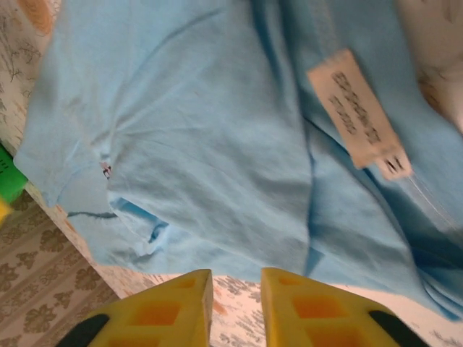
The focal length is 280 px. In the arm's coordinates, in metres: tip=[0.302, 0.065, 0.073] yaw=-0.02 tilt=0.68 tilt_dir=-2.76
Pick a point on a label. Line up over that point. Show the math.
Label: pixel (357, 115)
Going straight down, the gripper lands at: (304, 194)
Gap right in the picture ≈ 0.011 m
Gap up in the picture ≈ 0.037 m
Picture right, in the arm's axes = (cos(yaw), sin(yaw)) = (cos(-0.02), sin(-0.02)) = (1.000, -0.020)
Picture up, in the arm's axes = (-sin(yaw), cos(yaw)) = (0.020, 1.000)
Move = gap right × picture right + gap up × picture up = 0.011 × (1.000, -0.020) + 0.037 × (0.020, 1.000) = (0.012, 0.037) m
Goal = tip + move = (0.302, 0.065) + (0.012, 0.037) = (0.314, 0.102) m
Distance to move = √(0.012² + 0.037²) = 0.039 m
Lined up to begin with (within 0.02 m)? 0.039 ≥ 0.02, so no
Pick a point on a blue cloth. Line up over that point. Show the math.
Blue cloth: pixel (187, 94)
Going straight down, the gripper lands at: (304, 194)
Gap right in the picture ≈ -0.065 m
Gap up in the picture ≈ 0.030 m
Picture right, in the arm's axes = (cos(yaw), sin(yaw)) = (cos(-0.02), sin(-0.02)) = (1.000, -0.020)
Picture up, in the arm's axes = (-sin(yaw), cos(yaw)) = (0.020, 1.000)
Move = gap right × picture right + gap up × picture up = -0.065 × (1.000, -0.020) + 0.030 × (0.020, 1.000) = (-0.064, 0.031) m
Goal = tip + move = (0.302, 0.065) + (-0.064, 0.031) = (0.238, 0.096) m
Distance to move = √((-0.064)² + 0.031²) = 0.071 m
Lined up to begin with (within 0.02 m)? 0.071 ≥ 0.02, so no
